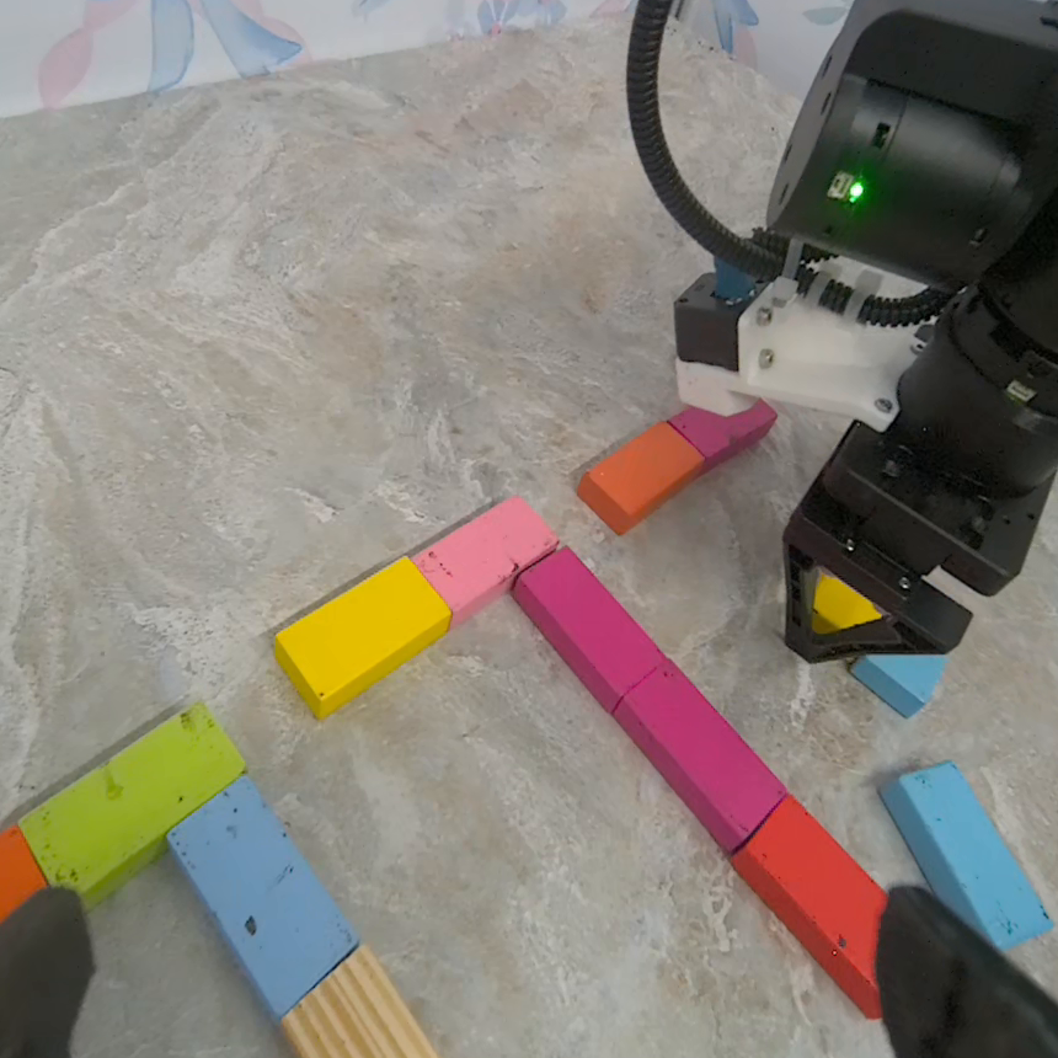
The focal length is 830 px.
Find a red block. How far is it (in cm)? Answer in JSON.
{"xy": [817, 890], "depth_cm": 27.8}
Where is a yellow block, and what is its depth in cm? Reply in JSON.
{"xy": [358, 639], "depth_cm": 30.5}
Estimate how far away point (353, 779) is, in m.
0.286
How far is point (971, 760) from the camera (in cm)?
33.9
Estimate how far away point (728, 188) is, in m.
0.594
